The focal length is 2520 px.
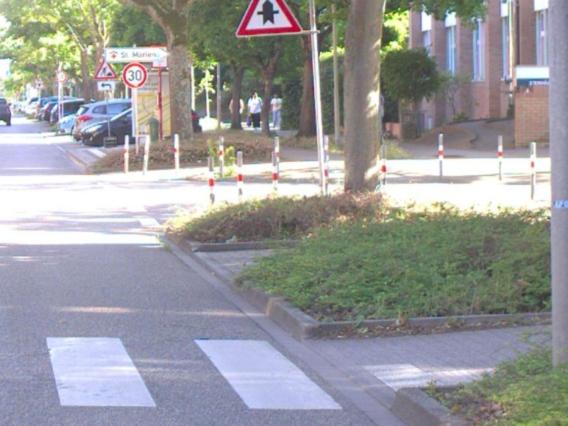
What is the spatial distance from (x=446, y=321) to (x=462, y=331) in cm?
15

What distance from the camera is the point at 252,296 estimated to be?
2130 cm

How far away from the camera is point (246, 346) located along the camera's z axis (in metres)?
16.8

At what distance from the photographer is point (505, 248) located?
19597 mm

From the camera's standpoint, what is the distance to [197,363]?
1566 cm

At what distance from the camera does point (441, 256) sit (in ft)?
63.3

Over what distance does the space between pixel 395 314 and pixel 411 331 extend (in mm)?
488

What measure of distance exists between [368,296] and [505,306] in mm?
1046

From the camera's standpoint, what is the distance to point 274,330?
1827 cm

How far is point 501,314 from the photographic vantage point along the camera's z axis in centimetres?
1786

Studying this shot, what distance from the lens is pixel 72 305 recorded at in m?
20.0

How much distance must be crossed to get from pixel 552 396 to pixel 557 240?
7.84 m

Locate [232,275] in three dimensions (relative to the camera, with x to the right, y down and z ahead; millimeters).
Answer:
(-494, 593, 24171)

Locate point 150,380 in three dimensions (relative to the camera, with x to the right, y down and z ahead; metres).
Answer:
(-0.77, 0.96, 14.58)

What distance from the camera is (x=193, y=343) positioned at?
1704 centimetres

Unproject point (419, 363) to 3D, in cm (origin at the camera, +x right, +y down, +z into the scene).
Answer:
(83, 92, 1564)
